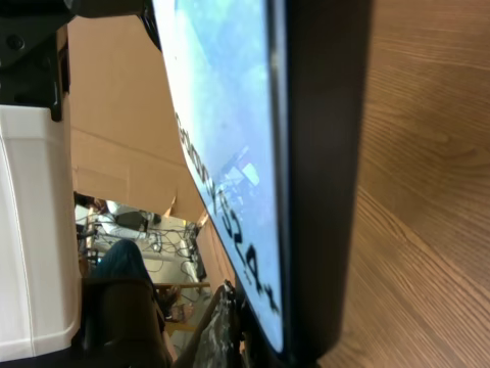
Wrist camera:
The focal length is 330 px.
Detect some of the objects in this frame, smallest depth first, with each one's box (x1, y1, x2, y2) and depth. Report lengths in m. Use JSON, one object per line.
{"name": "cardboard box", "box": [68, 16, 203, 222], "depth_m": 0.764}
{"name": "cardboard box", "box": [196, 220, 236, 290], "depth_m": 0.793}

